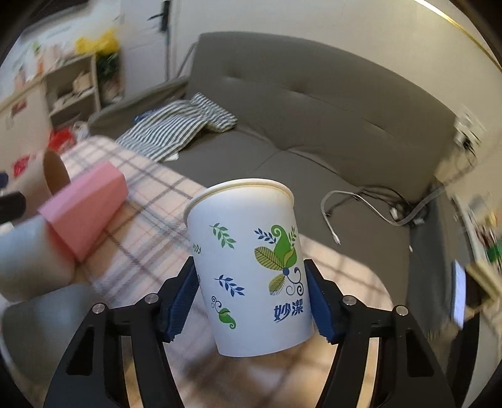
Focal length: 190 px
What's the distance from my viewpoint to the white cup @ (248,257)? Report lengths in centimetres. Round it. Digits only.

8

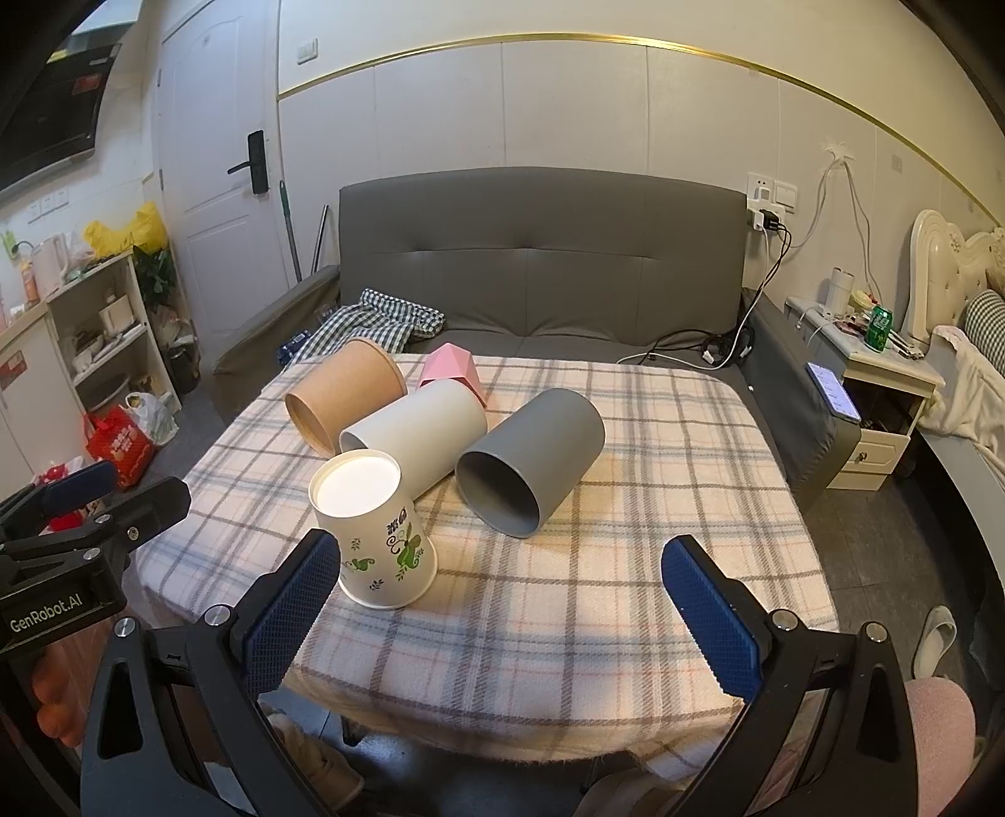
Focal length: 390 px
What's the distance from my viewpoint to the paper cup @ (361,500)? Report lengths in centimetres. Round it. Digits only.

18

